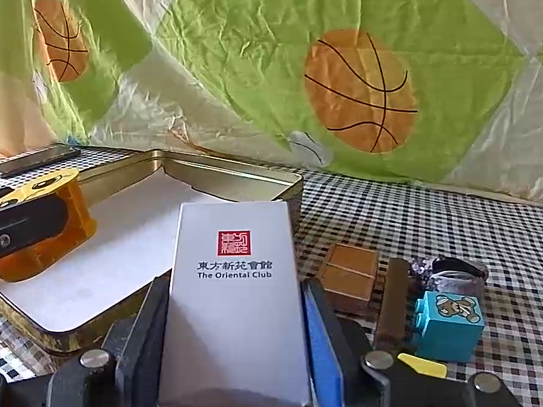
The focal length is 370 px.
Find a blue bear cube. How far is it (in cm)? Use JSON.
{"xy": [450, 322], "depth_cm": 18.0}
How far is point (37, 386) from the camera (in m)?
0.070
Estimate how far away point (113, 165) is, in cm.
39.9
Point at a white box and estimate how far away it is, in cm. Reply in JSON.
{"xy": [234, 355], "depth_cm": 9.4}
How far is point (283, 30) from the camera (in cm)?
46.0
